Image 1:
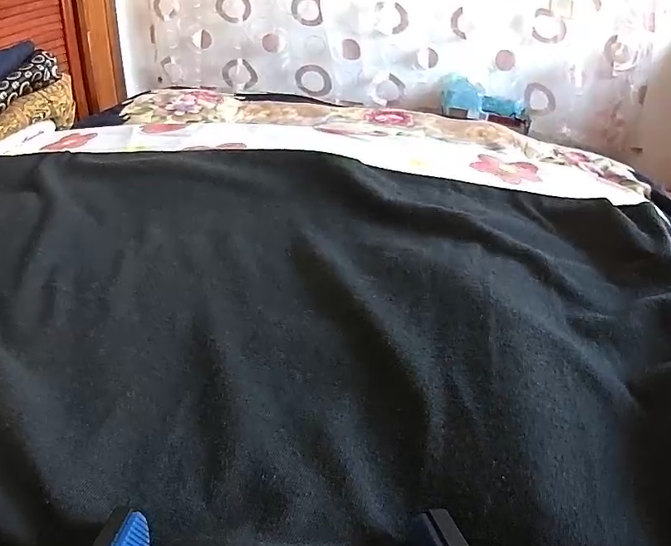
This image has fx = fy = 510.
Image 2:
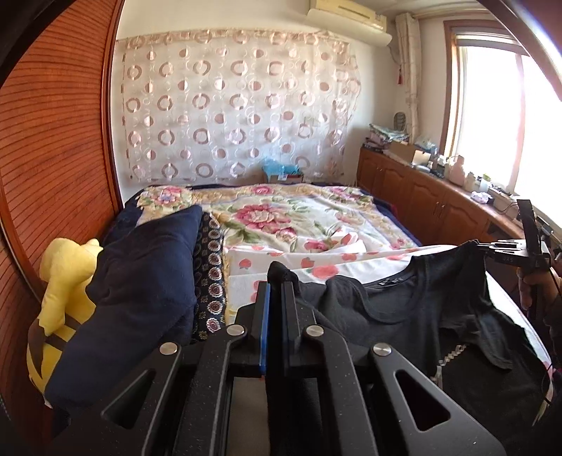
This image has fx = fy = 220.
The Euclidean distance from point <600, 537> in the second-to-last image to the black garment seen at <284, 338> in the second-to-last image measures 11 cm.
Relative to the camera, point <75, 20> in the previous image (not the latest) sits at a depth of 117 cm.
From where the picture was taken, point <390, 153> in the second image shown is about 161 cm away.
